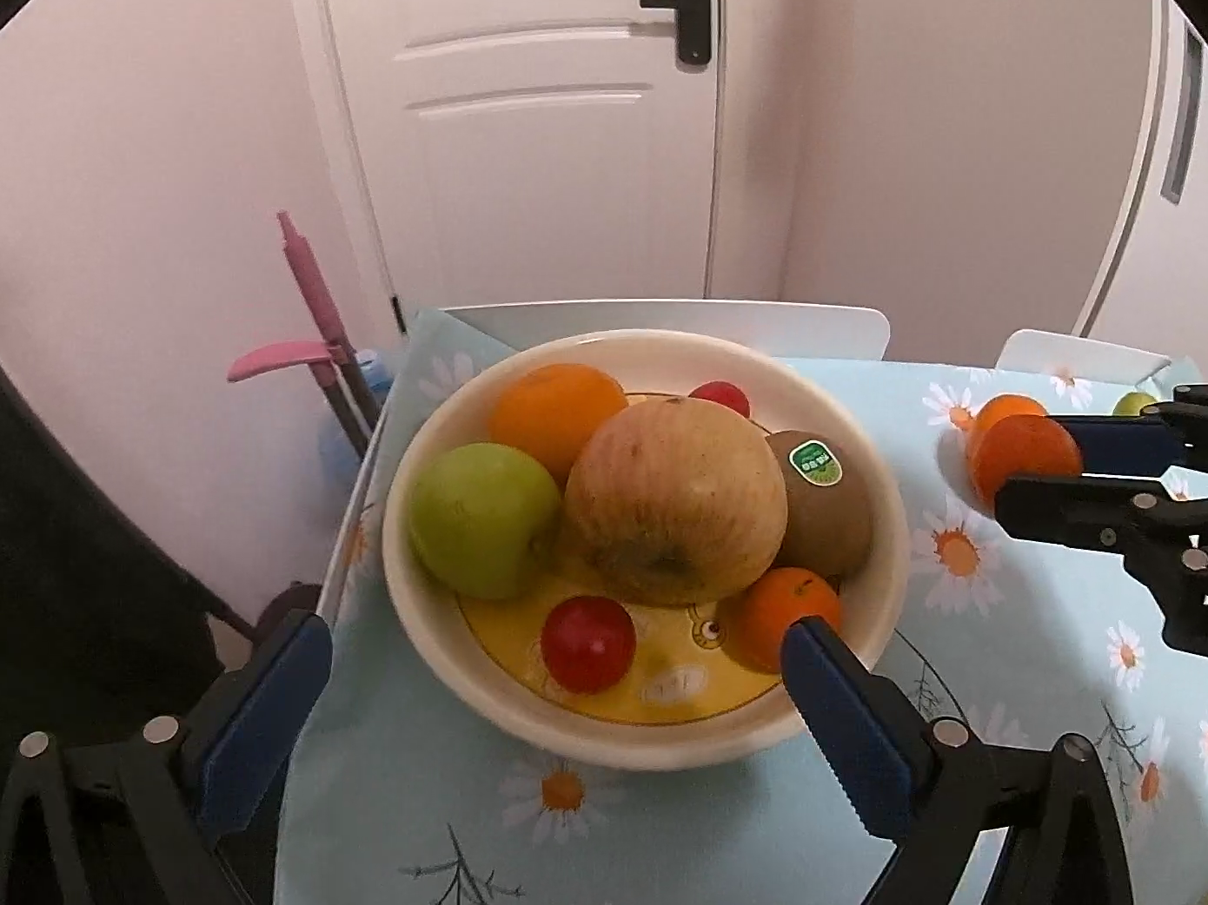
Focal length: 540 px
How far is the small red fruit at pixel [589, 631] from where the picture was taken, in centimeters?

15.9 cm

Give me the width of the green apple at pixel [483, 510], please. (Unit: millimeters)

47 mm

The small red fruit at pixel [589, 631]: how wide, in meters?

0.030 m

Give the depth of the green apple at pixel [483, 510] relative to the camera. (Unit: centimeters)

16.9 cm

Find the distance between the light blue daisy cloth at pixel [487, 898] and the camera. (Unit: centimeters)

12.9 cm

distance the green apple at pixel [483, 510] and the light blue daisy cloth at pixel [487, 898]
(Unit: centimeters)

13.1 cm

